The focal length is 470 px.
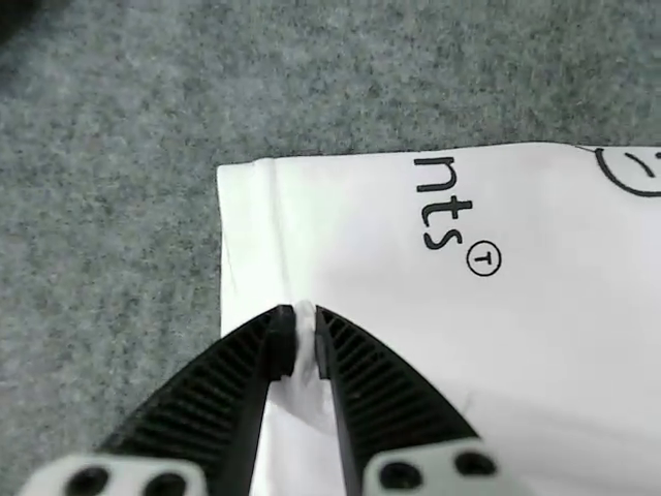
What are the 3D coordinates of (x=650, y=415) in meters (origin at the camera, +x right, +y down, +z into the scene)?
(0.102, 0.053, 0.145)

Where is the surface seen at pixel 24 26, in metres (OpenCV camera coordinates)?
(-0.098, -0.072, 0.157)

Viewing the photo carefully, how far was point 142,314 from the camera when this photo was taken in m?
0.16

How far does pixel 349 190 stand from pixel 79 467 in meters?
0.11

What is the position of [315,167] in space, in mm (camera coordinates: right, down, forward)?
(-1, -25, 155)

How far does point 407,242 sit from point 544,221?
0.04m

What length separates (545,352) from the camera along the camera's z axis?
0.15 meters

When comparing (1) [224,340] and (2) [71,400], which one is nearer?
(1) [224,340]

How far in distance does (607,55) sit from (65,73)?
182mm

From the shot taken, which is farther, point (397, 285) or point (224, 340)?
point (397, 285)

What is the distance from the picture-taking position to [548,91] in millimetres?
159

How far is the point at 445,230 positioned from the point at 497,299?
0.03 metres

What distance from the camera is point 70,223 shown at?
6.18 inches

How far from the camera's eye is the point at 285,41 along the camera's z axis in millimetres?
158

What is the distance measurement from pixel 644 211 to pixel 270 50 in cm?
13.3

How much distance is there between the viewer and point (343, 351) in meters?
0.11

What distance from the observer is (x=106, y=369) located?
158 millimetres

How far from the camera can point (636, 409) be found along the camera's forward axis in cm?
14.5

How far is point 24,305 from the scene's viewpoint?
157mm

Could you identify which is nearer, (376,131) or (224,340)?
(224,340)

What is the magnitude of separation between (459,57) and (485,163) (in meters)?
0.04
